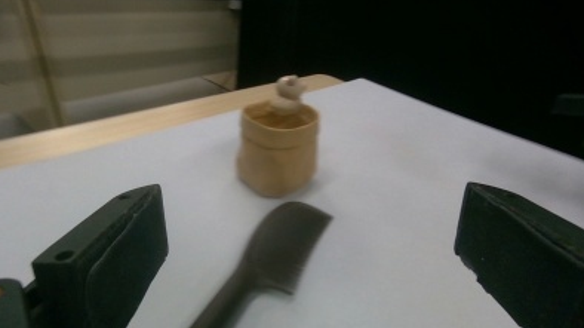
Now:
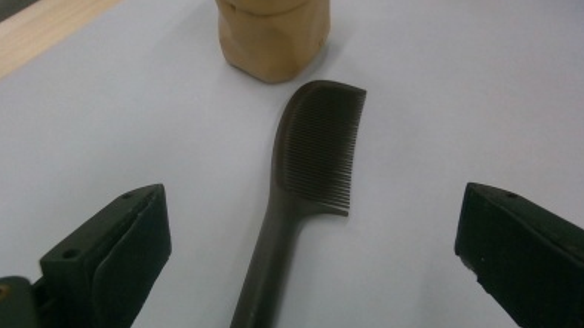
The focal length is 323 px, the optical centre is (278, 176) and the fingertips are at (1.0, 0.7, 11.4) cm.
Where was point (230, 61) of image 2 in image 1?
[239, 176]
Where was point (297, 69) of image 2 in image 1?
[284, 190]
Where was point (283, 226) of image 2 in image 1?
[239, 287]
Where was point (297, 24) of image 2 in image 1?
[288, 158]
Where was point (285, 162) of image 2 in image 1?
[255, 246]
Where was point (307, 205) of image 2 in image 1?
[263, 279]
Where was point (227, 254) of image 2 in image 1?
[189, 302]
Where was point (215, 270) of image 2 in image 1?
[175, 311]
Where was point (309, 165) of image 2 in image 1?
[273, 253]
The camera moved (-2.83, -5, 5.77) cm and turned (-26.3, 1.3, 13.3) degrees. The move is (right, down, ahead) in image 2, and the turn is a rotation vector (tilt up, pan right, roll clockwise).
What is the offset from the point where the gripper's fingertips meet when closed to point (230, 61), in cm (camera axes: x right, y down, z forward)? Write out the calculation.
Match in image 1: (239, 176)
Lens distortion: small
Corrected for the turn = (239, 176) rotated by (26.3, -1.3, -13.3) degrees = (209, 29)
Parallax in y = 29 − 61 = -32 px
Pixels from centre = 29 − 176 = -147 px
Depth = (focal length × move down − pixels from centre × move ahead) ÷ parallax = (323 × (-5) − (-147) × 5.77) ÷ (-32) = (-1615 − (-848.19)) ÷ (-32) = -766.81 ÷ (-32) = 24.0 cm
Right of the camera = (x − centre x) × depth ÷ focal length = (230 − 278) × 24.0 ÷ 323 = -3.6 cm
Down from the camera = (y − centre y) × depth ÷ focal length = (61 − 176) × 24.0 ÷ 323 = -8.5 cm
Offset = (right, down, depth) − fingertips = (-3.6, -8.5, 24.0) − (1.0, 0.7, 11.4) = (-4.6, -9.2, 12.6) cm
Is that point where the fingertips would close? no
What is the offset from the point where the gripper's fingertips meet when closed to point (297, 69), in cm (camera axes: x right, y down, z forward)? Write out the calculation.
Match in image 1: (284, 190)
Lens distortion: small
Corrected for the turn = (284, 190) rotated by (26.3, -1.3, -13.3) degrees = (262, 34)
Parallax in x = 262 − 297 = -35 px
Pixels from centre = 262 − 278 = -16 px
Depth = (focal length × move right − pixels from centre × move ahead) ÷ parallax = (323 × (-2.83) − (-16) × 5.77) ÷ (-35) = (-914.09 − (-92.32)) ÷ (-35) = -821.77 ÷ (-35) = 23.5 cm
Right of the camera = (x − centre x) × depth ÷ focal length = (297 − 278) × 23.5 ÷ 323 = 1.4 cm
Down from the camera = (y − centre y) × depth ÷ focal length = (69 − 176) × 23.5 ÷ 323 = -7.8 cm
Offset = (right, down, depth) − fingertips = (1.4, -7.8, 23.5) − (1.0, 0.7, 11.4) = (0.4, -8.5, 12.1) cm
Is that point where the fingertips would close? no
